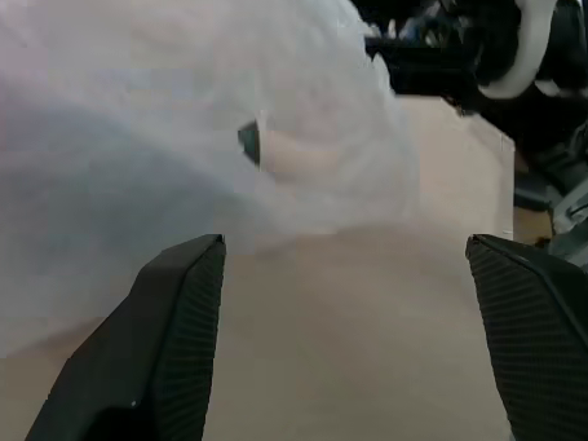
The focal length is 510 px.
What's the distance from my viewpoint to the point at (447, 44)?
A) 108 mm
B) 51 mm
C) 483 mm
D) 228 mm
D
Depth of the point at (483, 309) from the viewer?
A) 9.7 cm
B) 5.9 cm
A
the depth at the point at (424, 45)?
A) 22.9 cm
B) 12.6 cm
A
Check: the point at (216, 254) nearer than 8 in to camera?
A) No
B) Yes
B
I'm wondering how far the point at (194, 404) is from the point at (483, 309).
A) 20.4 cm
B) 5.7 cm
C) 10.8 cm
B
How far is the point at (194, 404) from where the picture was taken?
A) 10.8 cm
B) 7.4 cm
B
